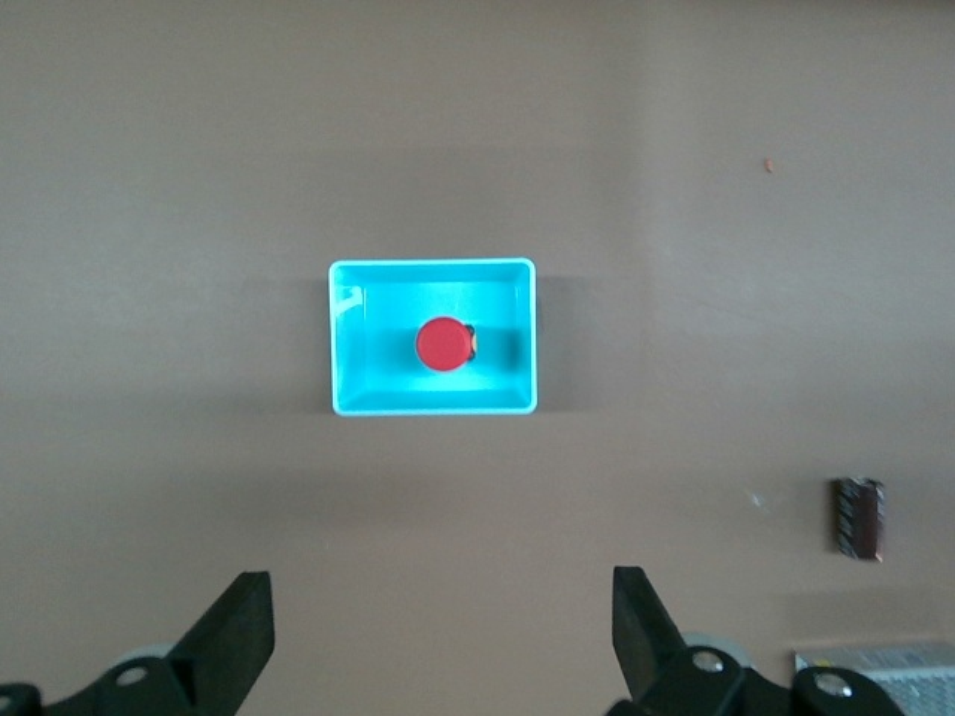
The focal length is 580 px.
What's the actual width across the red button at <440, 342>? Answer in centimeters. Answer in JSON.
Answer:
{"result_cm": 4.2}
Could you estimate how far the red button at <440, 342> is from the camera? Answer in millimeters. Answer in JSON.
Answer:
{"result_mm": 409}
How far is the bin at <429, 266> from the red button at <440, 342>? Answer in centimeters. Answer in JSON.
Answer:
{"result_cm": 6.5}
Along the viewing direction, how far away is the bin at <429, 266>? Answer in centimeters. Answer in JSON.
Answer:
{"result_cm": 43.5}
